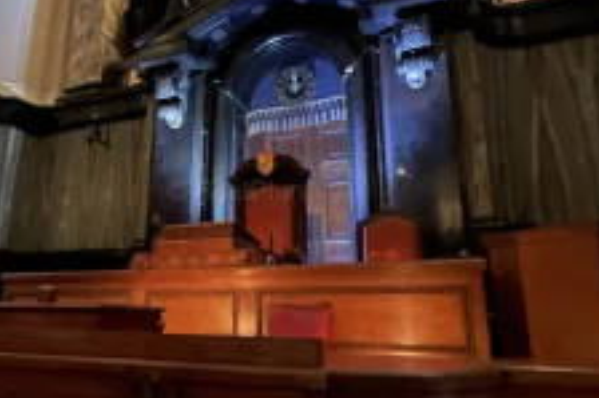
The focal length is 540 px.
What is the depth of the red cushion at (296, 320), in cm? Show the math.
Opposite edges: (268, 319), (331, 324)
True span ≈ 36.8 cm
Span in pixels = sqrt((331 - 268)^2 + (324 - 319)^2) = 63 px
Depth = focal length * true span / span in pixels = 540 * 36.8 / 63 = 315.4 cm
